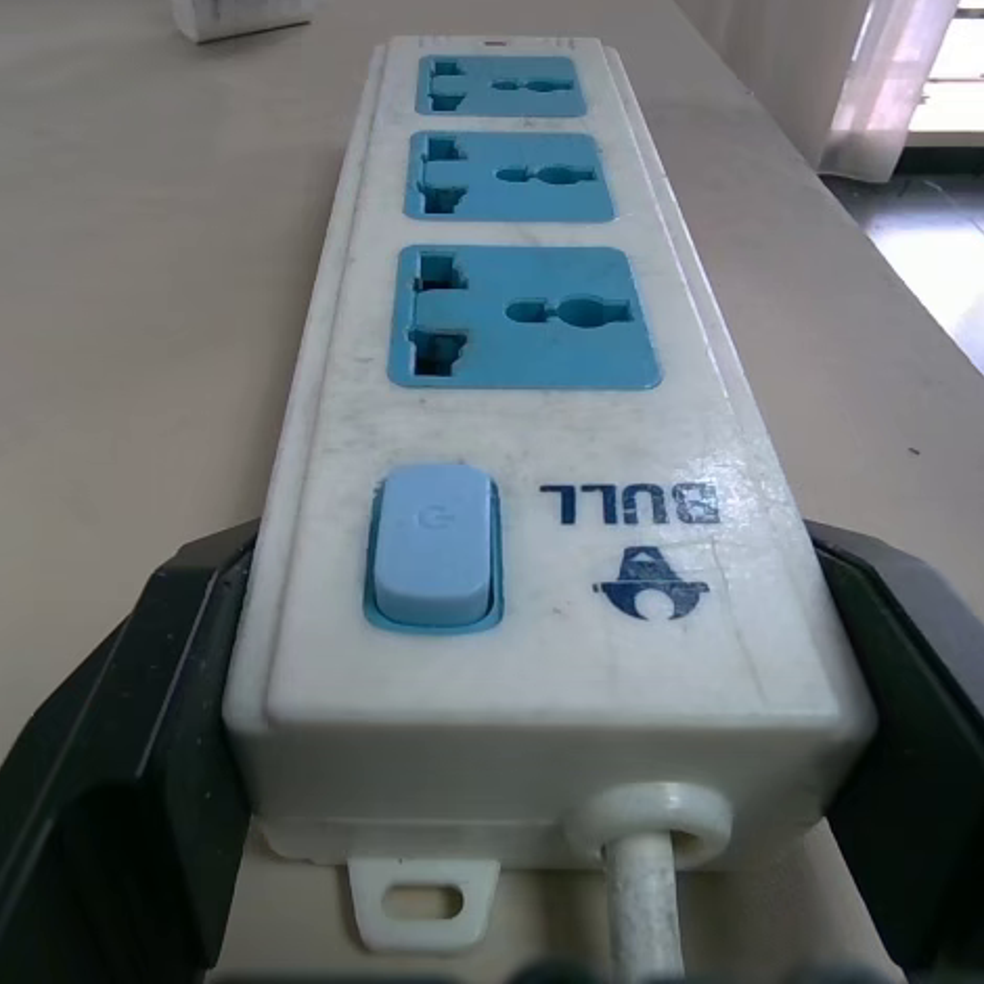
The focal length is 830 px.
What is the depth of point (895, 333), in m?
0.168
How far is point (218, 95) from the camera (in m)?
0.245
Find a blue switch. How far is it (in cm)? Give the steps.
Position in the image: (432, 543)
Endpoints: (369, 548), (501, 548)
Apparent span = 501 − 369 = 132 px
True span ≈ 1.3 cm
Depth = focal length × true span / apparent span = 830 × 1.3 / 132 = 8.2 cm
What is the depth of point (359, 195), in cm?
13.8
